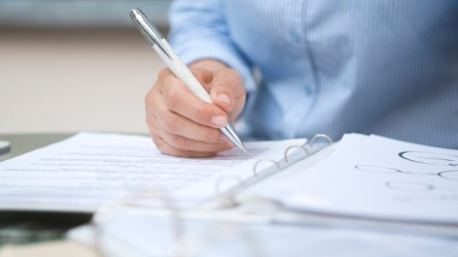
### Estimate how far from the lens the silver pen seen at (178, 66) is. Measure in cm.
66.8

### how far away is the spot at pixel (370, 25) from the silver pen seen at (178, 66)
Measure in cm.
19.8

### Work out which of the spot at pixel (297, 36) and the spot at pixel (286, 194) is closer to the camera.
spot at pixel (286, 194)

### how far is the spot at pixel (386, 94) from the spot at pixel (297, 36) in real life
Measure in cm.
9.3

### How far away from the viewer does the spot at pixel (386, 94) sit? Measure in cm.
79.9

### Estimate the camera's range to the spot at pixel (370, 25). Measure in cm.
77.5

